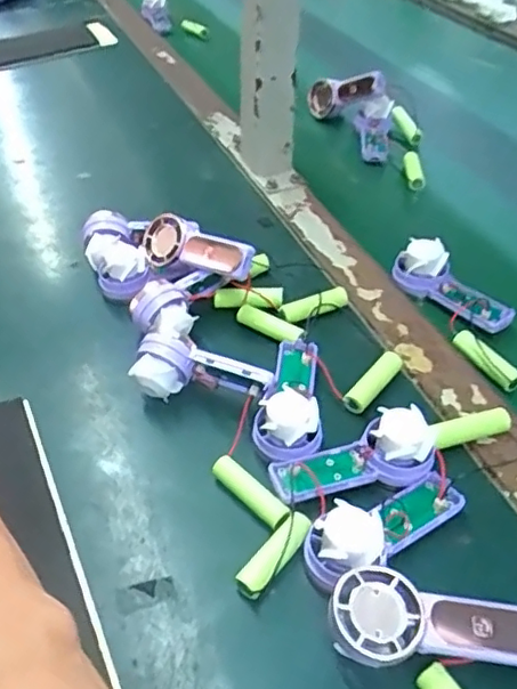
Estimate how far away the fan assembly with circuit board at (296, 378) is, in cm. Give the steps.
Endpoints: (281, 342), (288, 460)
Actual size ≈ 7.3 cm
Apparent size = sqrt((288 - 281)^2 + (460 - 342)^2) = 118 px
Focal length ≈ 660 px
Distance = focal length * actual size / apparent size = 660 * 7.3 / 118 = 40.8 cm
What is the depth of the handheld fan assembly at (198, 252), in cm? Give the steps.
Endpoints: (142, 234), (247, 278)
Actual size ≈ 8.3 cm
Apparent size = sqrt((247 - 142)^2 + (278 - 234)^2) = 114 px
Distance = focal length * actual size / apparent size = 660 * 8.3 / 114 = 48.1 cm
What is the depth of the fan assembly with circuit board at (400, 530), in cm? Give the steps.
Endpoints: (306, 572), (462, 494)
Actual size ≈ 8.9 cm
Apparent size = sqrt((462 - 306)^2 + (572 - 494)^2) = 174 px
Distance = focal length * actual size / apparent size = 660 * 8.9 / 174 = 33.8 cm
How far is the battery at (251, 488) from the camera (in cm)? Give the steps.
Endpoints: (215, 462), (282, 520)
Actual size ≈ 5.0 cm
Apparent size = sqrt((282 - 215)^2 + (520 - 462)^2) = 89 px
Distance = focal length * actual size / apparent size = 660 * 5.0 / 89 = 37.1 cm
